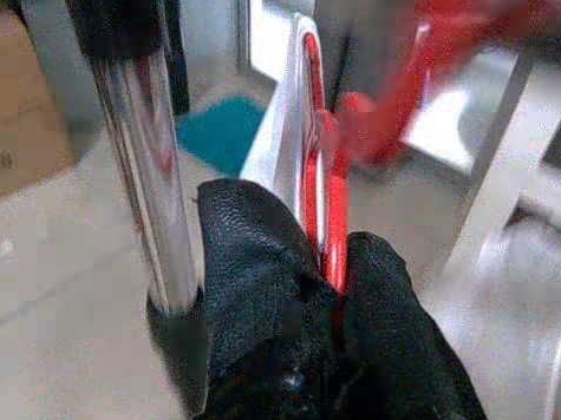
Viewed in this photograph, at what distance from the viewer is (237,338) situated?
0.224 feet

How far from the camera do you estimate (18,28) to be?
106.8 cm

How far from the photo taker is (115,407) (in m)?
0.888

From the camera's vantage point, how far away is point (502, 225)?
773 mm

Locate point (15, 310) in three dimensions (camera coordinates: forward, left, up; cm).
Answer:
(100.8, 55.4, -21.1)

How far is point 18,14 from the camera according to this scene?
3.736 ft

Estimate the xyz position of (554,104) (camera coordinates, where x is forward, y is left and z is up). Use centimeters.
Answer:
(63.6, -36.8, 14.2)

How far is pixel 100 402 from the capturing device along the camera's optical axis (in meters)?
0.892

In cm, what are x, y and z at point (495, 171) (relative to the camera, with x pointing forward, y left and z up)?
(74.1, -33.4, 6.0)

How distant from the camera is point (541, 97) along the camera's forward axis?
642 mm

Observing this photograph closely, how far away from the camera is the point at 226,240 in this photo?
9.0 centimetres

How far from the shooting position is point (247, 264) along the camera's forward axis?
8.3cm
